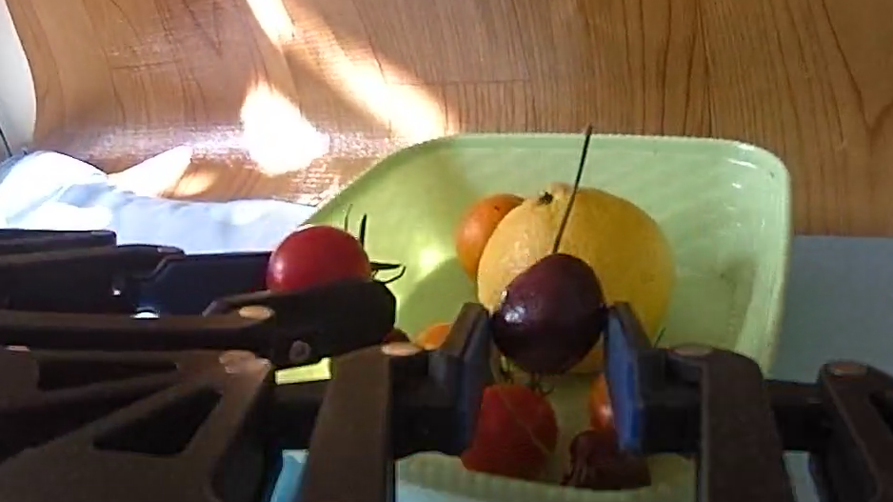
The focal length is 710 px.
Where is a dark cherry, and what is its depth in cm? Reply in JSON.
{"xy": [550, 314], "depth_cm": 13.7}
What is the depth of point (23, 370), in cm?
8.8
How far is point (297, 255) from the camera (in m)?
0.185
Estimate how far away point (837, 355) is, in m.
0.228
